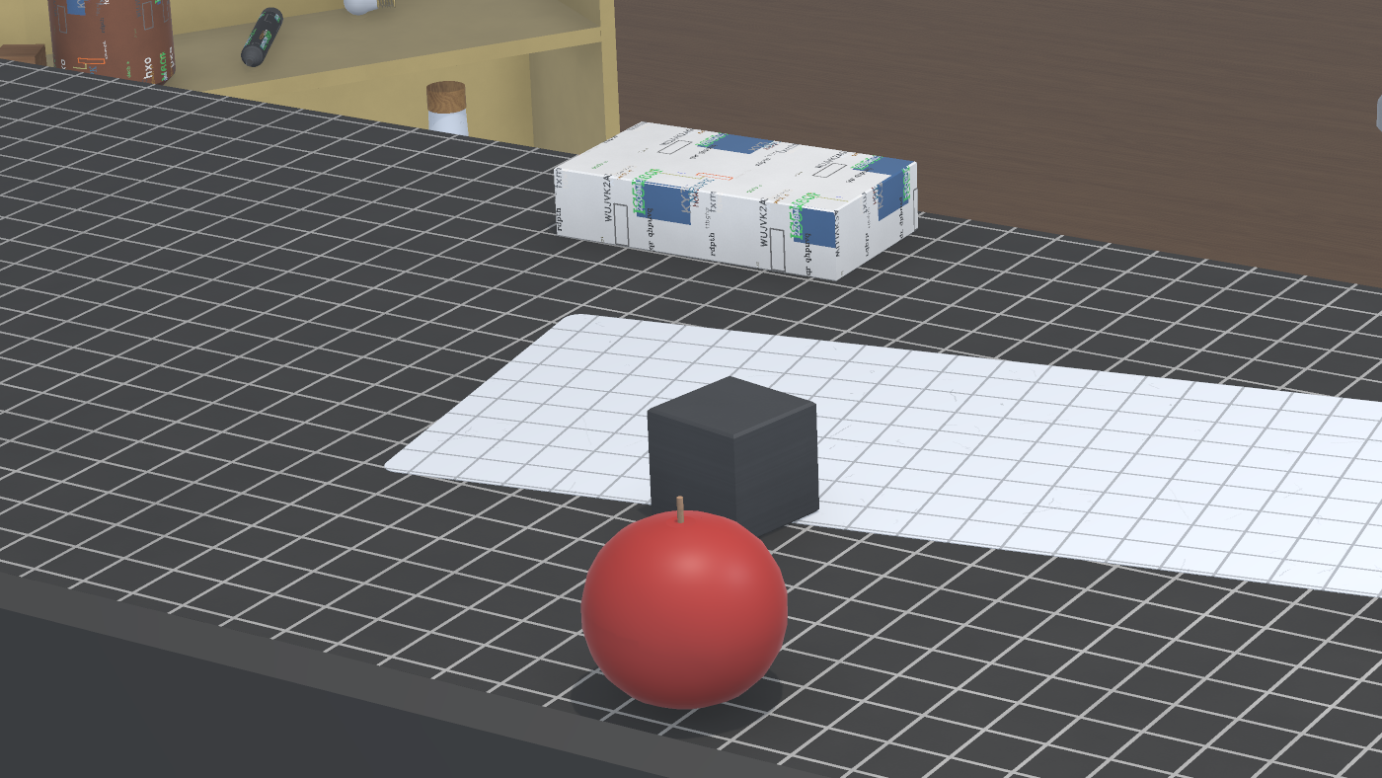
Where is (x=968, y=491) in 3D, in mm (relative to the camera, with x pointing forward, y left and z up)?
(1846, -120, -44)

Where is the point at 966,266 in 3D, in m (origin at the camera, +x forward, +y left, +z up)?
(2.115, -0.137, 0.061)

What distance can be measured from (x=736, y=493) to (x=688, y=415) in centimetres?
4.1

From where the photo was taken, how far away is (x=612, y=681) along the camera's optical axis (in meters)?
1.643

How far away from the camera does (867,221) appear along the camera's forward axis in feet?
6.951

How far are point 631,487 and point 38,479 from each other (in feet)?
0.876

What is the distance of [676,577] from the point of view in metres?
1.615

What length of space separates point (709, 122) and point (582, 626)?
10.776 ft

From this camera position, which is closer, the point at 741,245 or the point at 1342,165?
the point at 741,245

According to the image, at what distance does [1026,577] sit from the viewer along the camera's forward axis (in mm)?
1759

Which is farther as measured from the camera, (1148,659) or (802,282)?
(802,282)

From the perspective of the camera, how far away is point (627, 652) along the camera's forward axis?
1.621 metres

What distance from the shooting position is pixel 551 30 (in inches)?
127.51

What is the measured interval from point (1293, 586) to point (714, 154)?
0.535m

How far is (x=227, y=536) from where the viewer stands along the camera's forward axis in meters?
1.831

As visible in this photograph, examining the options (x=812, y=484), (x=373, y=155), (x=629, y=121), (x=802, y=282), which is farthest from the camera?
(x=629, y=121)

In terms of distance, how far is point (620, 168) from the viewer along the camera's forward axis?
2162mm

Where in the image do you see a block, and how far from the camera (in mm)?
[735,454], 1782 mm
